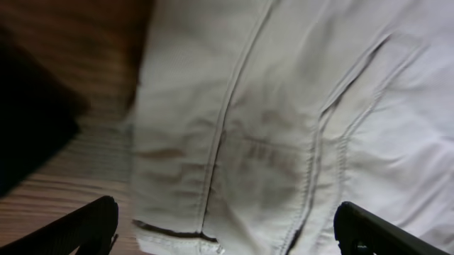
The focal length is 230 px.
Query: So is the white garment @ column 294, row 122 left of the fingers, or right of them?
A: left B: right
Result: B
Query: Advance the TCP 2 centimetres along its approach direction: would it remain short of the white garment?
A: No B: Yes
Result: B
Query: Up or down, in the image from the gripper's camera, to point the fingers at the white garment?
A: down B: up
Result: B
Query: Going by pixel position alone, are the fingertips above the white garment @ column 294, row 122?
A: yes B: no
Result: B
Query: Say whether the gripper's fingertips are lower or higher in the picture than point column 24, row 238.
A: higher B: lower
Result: A
